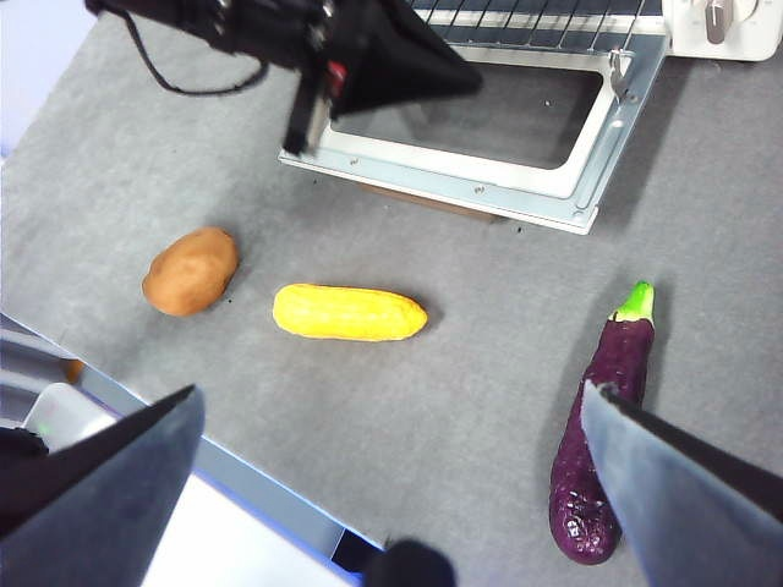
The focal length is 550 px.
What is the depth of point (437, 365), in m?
0.42
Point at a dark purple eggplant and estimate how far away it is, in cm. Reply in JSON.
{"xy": [574, 455], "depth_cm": 32.8}
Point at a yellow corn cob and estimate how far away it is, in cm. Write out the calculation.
Position in the image: (349, 312)
Endpoints: (273, 308), (428, 318)
Size in the image = √((428 − 273)² + (318 − 308)²) = 155 px
Physical size ≈ 12.9 cm
Distance from the camera = focal length × physical size / size in the image = 550 × 12.9 / 155 = 45.8 cm
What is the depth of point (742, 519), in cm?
8.3
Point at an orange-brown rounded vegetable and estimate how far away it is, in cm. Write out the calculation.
Position in the image: (190, 273)
Endpoints: (152, 305), (234, 239)
Size in the image = √((234 − 152)² + (305 − 239)²) = 105 px
Physical size ≈ 9.5 cm
Distance from the camera = focal length × physical size / size in the image = 550 × 9.5 / 105 = 49.8 cm
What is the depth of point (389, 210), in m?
0.49
